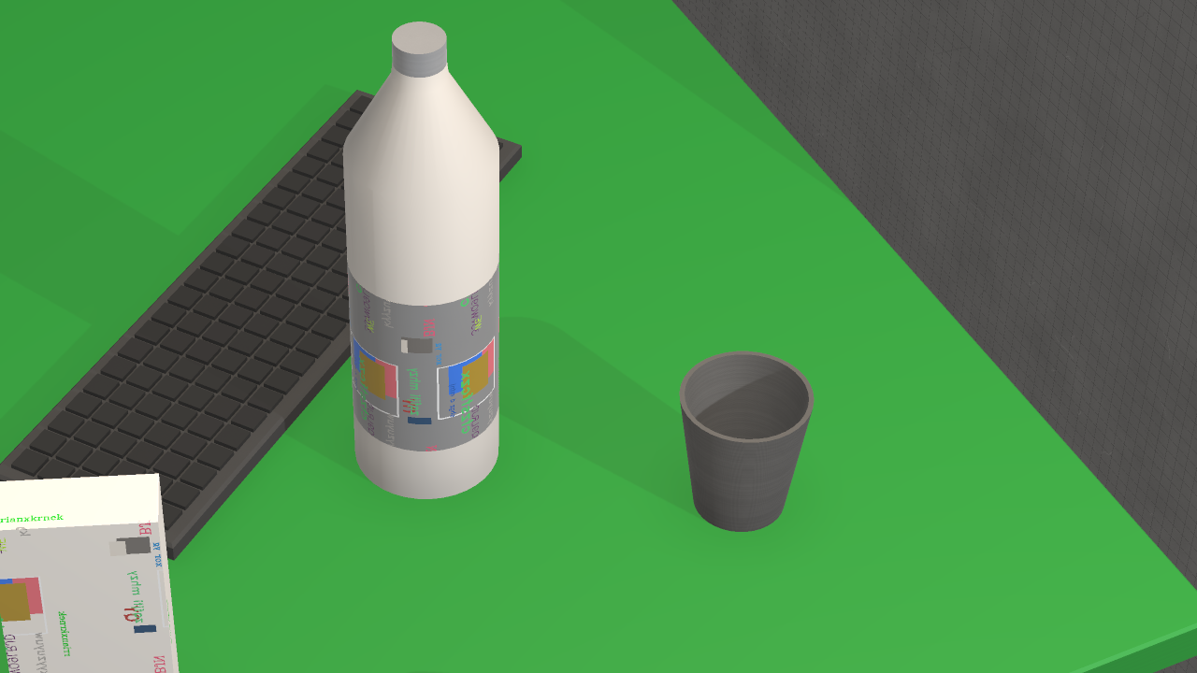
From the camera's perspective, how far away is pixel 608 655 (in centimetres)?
175.4

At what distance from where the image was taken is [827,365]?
6.372 ft

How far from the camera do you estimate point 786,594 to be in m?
1.793

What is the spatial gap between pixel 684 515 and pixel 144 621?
0.358 meters

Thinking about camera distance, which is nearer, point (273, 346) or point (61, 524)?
point (61, 524)

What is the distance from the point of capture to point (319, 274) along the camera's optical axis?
1971mm

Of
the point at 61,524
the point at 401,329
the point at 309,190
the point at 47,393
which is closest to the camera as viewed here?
the point at 61,524

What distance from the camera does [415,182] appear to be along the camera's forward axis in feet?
5.536

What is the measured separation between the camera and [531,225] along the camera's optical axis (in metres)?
2.039

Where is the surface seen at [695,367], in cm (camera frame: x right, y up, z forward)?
(5.7, -1.9, 181.1)

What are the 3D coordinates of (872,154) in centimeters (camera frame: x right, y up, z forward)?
(20.1, 13.4, 225.5)

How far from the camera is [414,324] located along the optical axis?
5.745 ft

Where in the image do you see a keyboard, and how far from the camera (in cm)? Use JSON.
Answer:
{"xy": [221, 349], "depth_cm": 191.8}

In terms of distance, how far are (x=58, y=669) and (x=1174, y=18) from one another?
762 mm

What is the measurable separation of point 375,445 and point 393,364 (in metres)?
0.075

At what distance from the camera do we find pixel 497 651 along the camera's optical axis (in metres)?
1.754

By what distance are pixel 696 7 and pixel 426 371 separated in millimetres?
761

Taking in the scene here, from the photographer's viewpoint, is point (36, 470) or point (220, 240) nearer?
point (36, 470)
